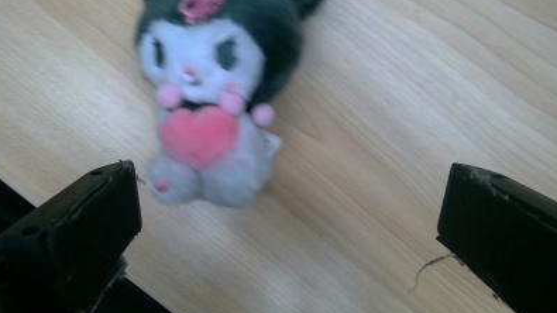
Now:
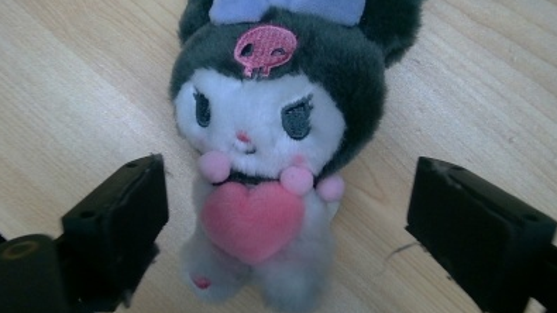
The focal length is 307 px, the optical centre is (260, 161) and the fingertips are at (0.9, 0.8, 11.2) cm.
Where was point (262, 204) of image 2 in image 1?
[204, 122]
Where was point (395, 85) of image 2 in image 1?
[323, 40]
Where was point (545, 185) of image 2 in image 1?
[448, 121]
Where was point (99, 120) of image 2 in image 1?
[83, 79]
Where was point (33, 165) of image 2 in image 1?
[26, 118]
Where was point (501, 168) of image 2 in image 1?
[413, 108]
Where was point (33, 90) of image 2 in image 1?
[25, 55]
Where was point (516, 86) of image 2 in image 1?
[422, 40]
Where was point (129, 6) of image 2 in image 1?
out of view
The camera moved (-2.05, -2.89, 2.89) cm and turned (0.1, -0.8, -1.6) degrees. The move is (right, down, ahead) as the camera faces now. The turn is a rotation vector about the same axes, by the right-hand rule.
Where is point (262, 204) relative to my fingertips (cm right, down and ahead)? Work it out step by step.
Match in image 1: (204, 122)
Lens distortion: small
With the camera's turn undone = (204, 122) rotated by (-0.1, 0.8, 1.6) degrees = (210, 121)
Shift in y = 121 - 204 = -83 px
Pixels from centre = 121 - 161 = -40 px
Depth = (focal length × move down - pixels from centre × move ahead) / shift = (307 × (-2.89) - (-40) × 2.89) / (-83) = (-887.23 - (-115.6)) / (-83) = -771.63 / (-83) = 9.3 cm
Right of the camera = (x - centre x) × depth / focal length = (262 - 260) × 9.3 / 307 = 0.1 cm
Down from the camera = (y - centre y) × depth / focal length = (204 - 161) × 9.3 / 307 = 1.3 cm
Offset = (right, down, depth) - fingertips = (0.1, 1.3, 9.3) - (0.9, 0.8, 11.2) = (-0.8, 0.5, -1.9) cm
If I closed now, would that point be between the fingertips? yes
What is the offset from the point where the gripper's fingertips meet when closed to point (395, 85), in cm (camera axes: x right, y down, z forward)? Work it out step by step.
Match in image 1: (323, 40)
Lens distortion: small
With the camera's turn undone = (323, 40) rotated by (-0.1, 0.8, 1.6) degrees = (331, 42)
Shift in x = 331 - 395 = -64 px
Pixels from centre = 331 - 260 = 71 px
Depth = (focal length × move right - pixels from centre × move ahead) / shift = (307 × (-2.05) - 71 × 2.89) / (-64) = (-629.35 - 205.19) / (-64) = -834.54 / (-64) = 13.0 cm
Right of the camera = (x - centre x) × depth / focal length = (395 - 260) × 13.0 / 307 = 5.7 cm
Down from the camera = (y - centre y) × depth / focal length = (85 - 161) × 13.0 / 307 = -3.2 cm
Offset = (right, down, depth) - fingertips = (5.7, -3.2, 13.0) - (0.9, 0.8, 11.2) = (4.8, -4.0, 1.8) cm
If I closed now, would that point be between the fingertips? no
